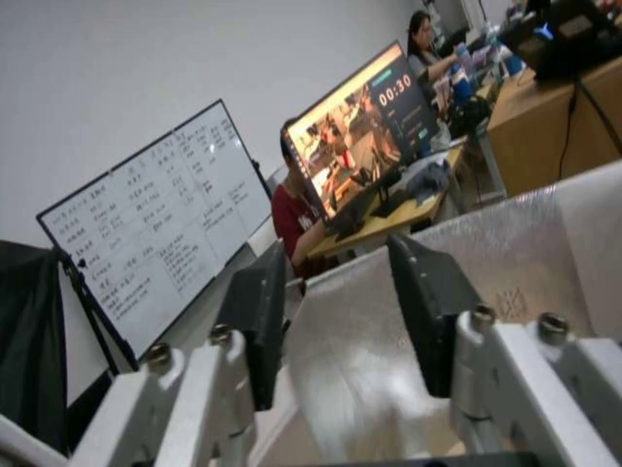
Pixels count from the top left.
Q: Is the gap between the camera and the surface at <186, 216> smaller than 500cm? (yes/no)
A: Yes
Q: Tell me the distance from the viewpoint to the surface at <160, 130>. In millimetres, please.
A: 2139
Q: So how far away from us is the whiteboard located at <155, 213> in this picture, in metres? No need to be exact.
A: 2.09
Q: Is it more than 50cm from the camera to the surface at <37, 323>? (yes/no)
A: Yes
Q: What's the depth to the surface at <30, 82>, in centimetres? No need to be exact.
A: 177
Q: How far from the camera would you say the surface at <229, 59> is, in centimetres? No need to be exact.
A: 244
